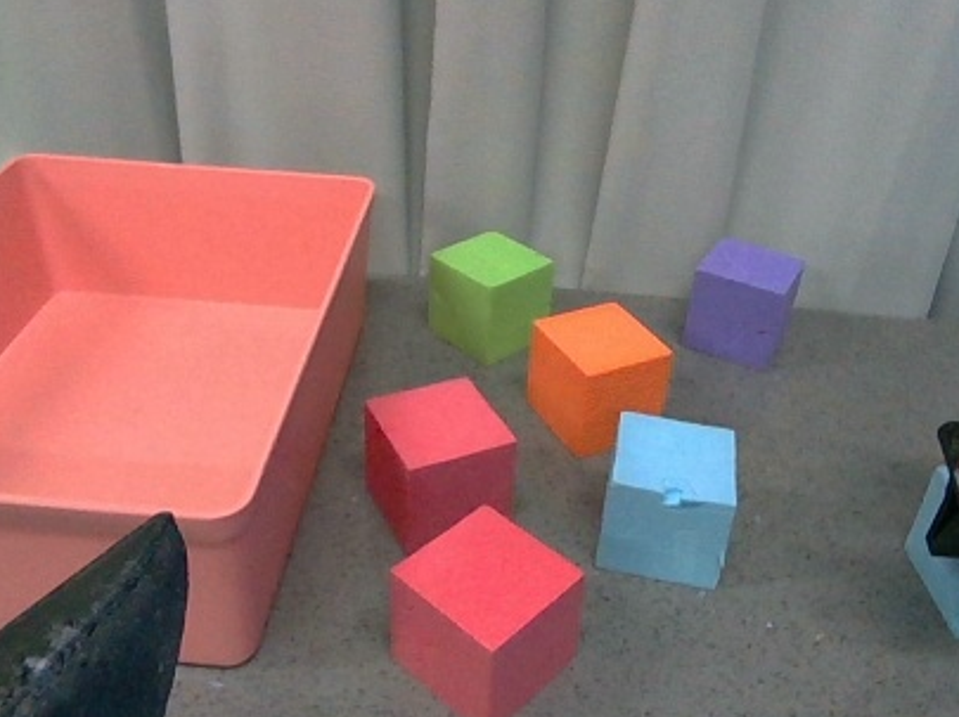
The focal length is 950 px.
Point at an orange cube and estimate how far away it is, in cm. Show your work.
Pixel: (600, 365)
Edges: (542, 415), (644, 327)
Size in pixels = √((644 − 542)² + (415 − 327)²) = 135 px
True size ≈ 8.1 cm
Distance = focal length × true size ÷ size in pixels = 950 × 8.1 ÷ 135 = 57.0 cm
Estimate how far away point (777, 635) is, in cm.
45.2
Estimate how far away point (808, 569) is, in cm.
49.0
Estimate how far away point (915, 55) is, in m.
0.61
